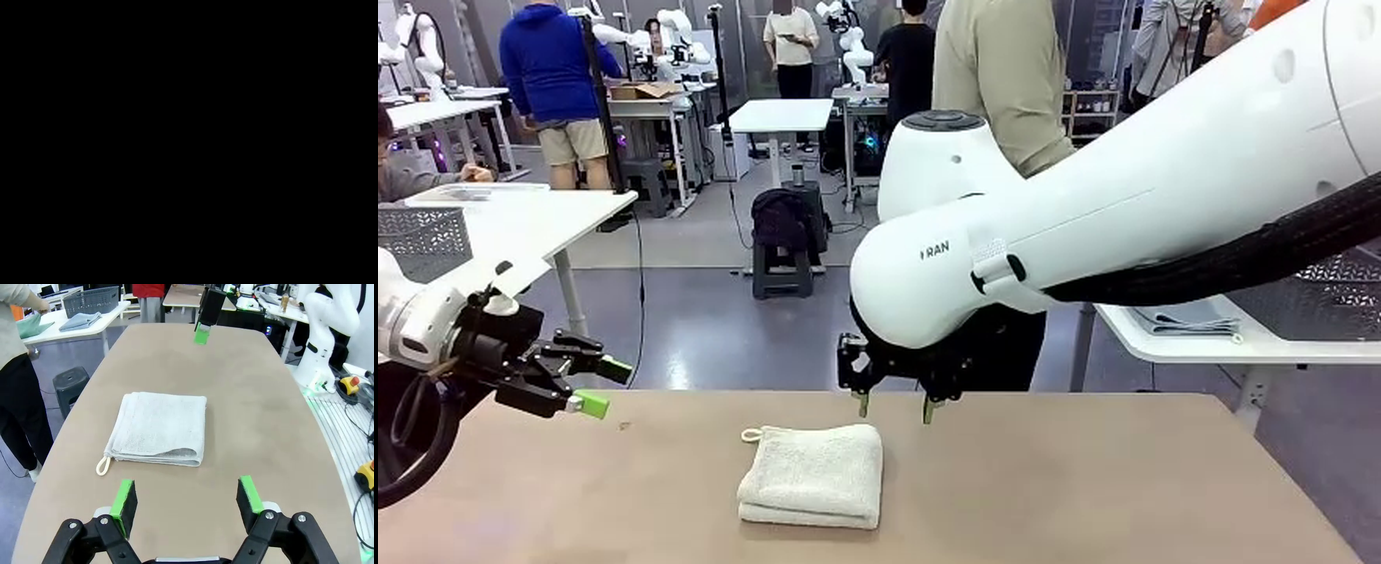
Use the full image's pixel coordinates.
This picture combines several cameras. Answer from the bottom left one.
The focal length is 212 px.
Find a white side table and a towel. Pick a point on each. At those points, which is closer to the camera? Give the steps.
White side table: pixel (110, 318), depth ≈ 94.7 cm
Towel: pixel (161, 427), depth ≈ 42.3 cm
Comparison: 42.3 < 94.7
Closer to the camera: towel
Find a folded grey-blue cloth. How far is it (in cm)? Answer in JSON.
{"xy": [79, 320], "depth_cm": 81.7}
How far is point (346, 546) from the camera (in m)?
0.249
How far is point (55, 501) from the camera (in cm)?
29.8
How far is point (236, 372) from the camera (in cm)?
58.7
